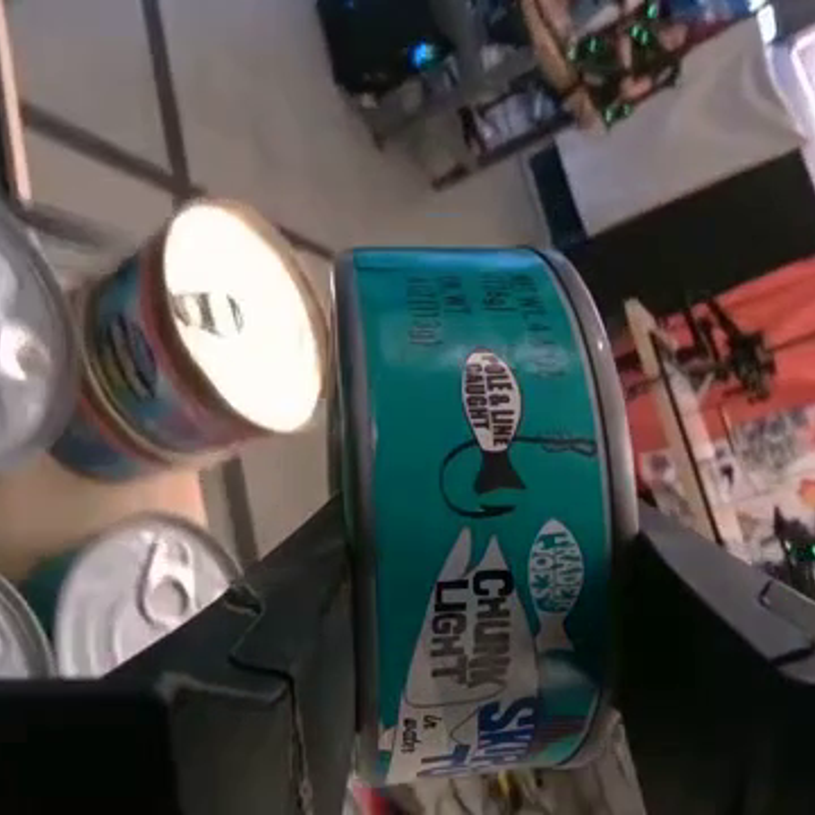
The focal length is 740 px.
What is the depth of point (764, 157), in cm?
438.4
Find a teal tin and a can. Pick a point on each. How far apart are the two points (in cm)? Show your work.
Teal tin: pixel (483, 467), depth ~ 8.6 cm
Can: pixel (116, 592), depth ~ 23.7 cm
Offset in the image plane ~ 11.8 cm
Depth offset = 23.7 - 8.6 = 15.1 cm
Straight-line distance = sqrt(offset in the image plane**2 + depth offset**2) = sqrt(11.8**2 + 15.1**2) = 19.2 cm
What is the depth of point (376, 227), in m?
2.963
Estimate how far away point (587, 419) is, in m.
0.090
